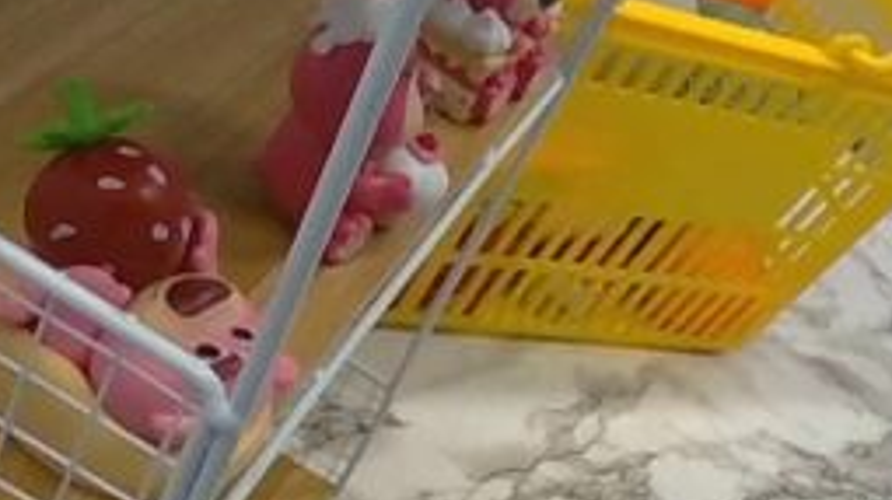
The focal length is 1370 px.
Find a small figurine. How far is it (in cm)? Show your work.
Position in the image: (110, 201)
Opposite edges: (120, 110), (120, 281)
Apparent span = 281 − 110 = 171 px
Physical span ≈ 3.2 cm
Depth = focal length × physical span ÷ apparent span = 1370 × 3.2 ÷ 171 = 25.6 cm
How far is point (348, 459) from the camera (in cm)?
64.9
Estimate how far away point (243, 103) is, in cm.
36.9
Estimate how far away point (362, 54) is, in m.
0.311
